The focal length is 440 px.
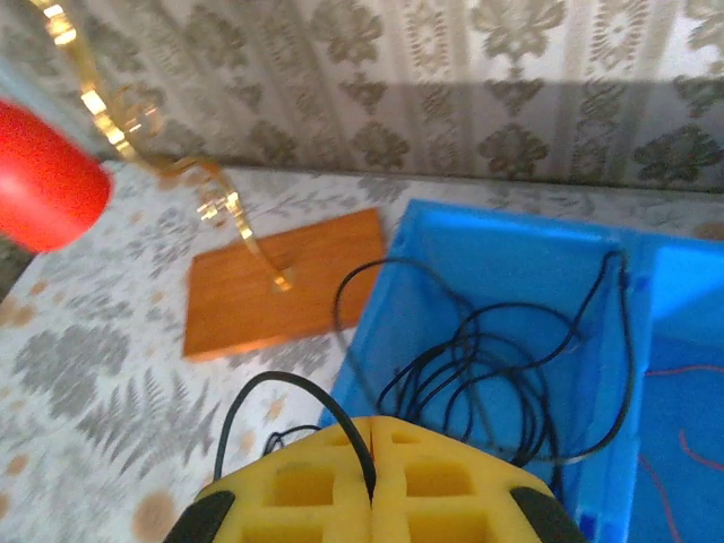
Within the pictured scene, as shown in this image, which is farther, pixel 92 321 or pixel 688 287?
pixel 92 321

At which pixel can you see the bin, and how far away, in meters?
(519, 255), 0.314 meters

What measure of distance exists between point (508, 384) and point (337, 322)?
15.5 cm

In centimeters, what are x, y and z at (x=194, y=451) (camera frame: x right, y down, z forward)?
(-15.3, 16.1, 39.1)

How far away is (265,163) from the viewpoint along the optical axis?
58.5 centimetres

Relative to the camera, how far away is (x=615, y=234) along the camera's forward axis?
27.1cm

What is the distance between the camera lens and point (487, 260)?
33.6cm

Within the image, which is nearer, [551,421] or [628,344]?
[628,344]

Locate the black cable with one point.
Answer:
(470, 356)

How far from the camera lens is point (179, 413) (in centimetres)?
41.4

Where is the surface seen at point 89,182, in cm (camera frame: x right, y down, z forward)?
(-19.6, -6.3, 31.1)

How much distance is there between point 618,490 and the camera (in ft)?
0.679

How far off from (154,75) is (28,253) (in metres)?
0.351

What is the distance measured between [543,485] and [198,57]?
512 mm

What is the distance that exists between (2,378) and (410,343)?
1.540 ft

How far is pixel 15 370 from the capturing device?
494 millimetres

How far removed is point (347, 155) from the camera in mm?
523

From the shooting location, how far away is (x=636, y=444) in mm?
215
